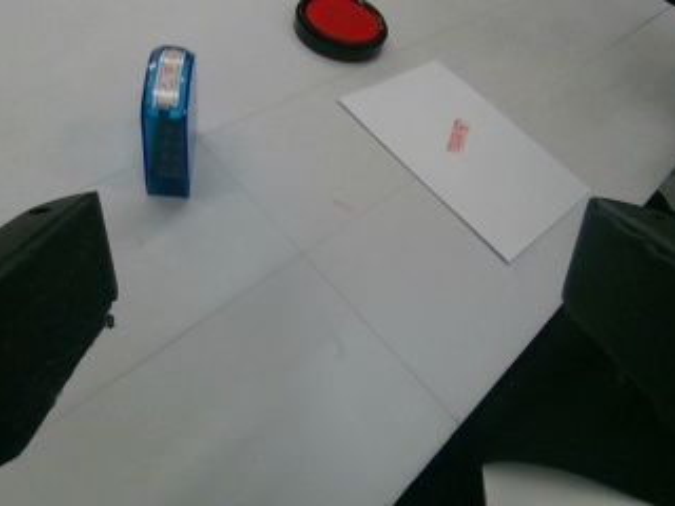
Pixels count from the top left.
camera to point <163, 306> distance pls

About 196 millimetres.

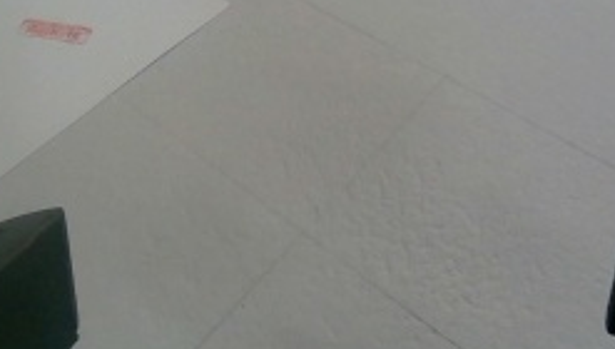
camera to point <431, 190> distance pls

About 198 millimetres.

